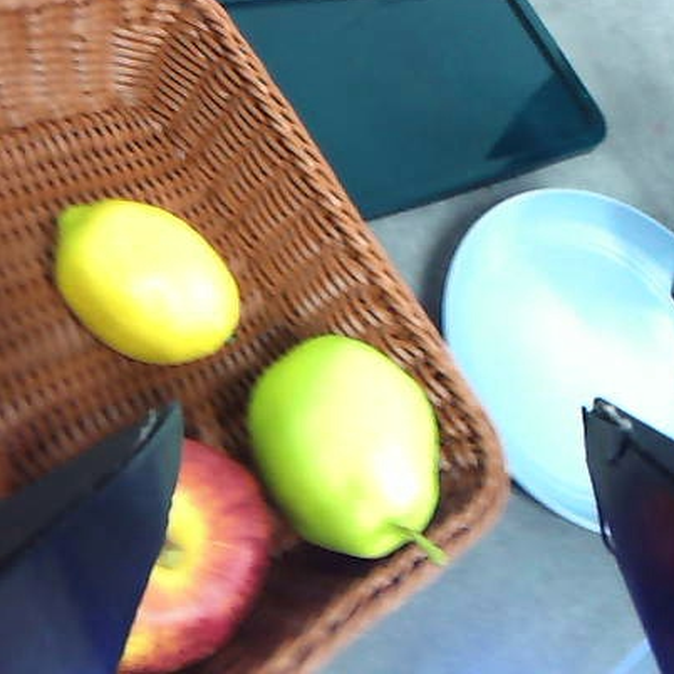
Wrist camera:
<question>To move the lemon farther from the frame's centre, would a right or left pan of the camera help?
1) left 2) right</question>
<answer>2</answer>
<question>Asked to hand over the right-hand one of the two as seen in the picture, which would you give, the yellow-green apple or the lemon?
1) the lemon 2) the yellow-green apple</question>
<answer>2</answer>
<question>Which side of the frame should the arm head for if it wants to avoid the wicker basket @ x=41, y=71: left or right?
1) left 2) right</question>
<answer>2</answer>
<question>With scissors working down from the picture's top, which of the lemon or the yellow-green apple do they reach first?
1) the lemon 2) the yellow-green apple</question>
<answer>1</answer>
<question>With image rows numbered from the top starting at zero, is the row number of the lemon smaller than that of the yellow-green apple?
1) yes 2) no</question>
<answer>1</answer>
